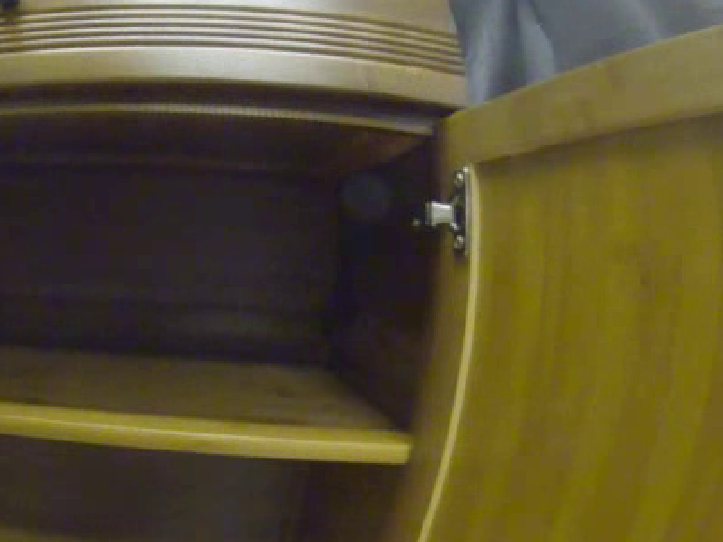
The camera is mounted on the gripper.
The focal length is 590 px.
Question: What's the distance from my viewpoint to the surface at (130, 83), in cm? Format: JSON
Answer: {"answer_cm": 29.2}

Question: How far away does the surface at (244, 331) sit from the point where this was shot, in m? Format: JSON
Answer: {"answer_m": 0.582}

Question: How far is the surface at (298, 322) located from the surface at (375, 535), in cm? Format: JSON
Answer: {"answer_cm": 27.5}

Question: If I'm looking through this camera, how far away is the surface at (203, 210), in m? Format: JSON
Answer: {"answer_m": 0.579}

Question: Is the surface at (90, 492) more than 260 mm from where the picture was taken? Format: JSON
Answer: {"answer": true}

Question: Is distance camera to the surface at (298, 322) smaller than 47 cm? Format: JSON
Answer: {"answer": false}

